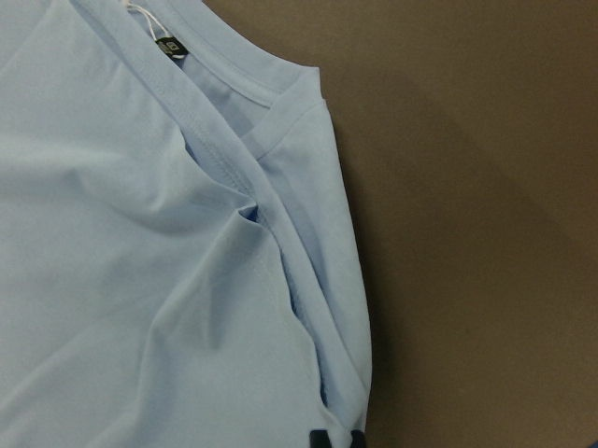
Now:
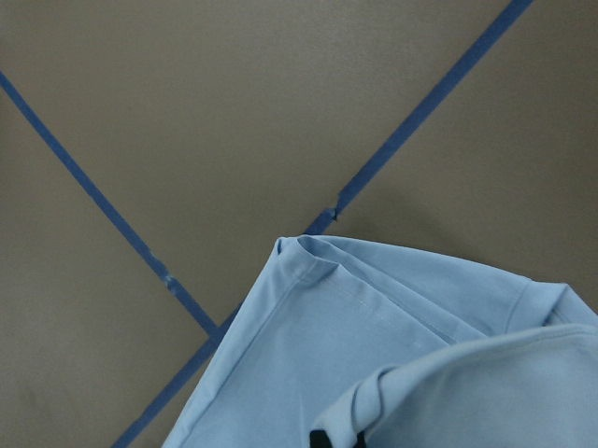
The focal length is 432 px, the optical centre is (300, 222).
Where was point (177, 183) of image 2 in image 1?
out of view
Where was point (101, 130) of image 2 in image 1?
out of view
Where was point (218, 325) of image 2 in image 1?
out of view
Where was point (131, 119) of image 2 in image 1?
out of view
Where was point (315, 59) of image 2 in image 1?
out of view
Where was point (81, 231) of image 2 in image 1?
out of view
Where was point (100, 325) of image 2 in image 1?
out of view
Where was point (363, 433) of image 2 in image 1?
out of view
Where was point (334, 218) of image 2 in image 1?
out of view
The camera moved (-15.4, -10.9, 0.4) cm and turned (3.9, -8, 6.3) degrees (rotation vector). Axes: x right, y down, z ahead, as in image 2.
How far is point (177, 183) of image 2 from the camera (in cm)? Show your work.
In image 1: out of view, so can't triangulate
Depth by eye ~ 33.6 cm
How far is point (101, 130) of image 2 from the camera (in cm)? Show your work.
In image 1: out of view, so can't triangulate
Depth by eye ~ 36.5 cm
